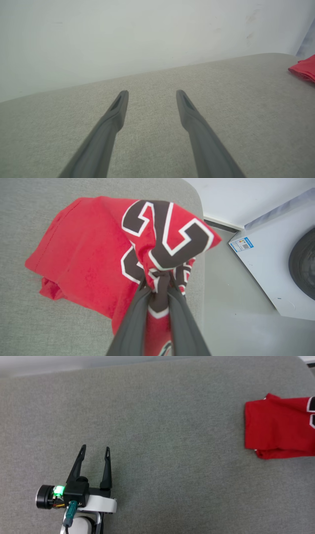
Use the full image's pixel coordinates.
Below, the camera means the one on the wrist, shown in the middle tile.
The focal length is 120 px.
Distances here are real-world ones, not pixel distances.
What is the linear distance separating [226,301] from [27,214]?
970 millimetres

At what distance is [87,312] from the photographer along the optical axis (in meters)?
0.18

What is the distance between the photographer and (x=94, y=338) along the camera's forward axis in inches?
6.94

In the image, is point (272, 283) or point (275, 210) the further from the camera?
point (272, 283)

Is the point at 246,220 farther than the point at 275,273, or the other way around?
the point at 275,273

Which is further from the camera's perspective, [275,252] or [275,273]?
[275,273]

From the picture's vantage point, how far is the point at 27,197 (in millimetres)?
177

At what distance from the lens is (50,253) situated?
156mm

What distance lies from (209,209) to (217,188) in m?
0.13

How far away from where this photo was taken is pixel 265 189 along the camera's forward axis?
0.49 meters

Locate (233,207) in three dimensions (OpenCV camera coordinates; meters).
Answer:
(0.394, -0.296, 0.601)

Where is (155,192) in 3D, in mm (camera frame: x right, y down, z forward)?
(-3, -166, 270)

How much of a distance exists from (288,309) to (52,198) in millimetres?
1505

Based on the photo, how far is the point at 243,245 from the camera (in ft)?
2.61

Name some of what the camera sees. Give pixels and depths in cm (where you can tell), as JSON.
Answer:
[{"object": "white washing machine", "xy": [270, 259], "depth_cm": 73.5}, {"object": "garment", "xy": [93, 259]}, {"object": "grey floor", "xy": [222, 296], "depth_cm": 78.6}]

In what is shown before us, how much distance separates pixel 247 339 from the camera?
80.2 centimetres

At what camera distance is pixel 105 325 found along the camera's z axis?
18.3 cm

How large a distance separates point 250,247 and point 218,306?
0.44 meters
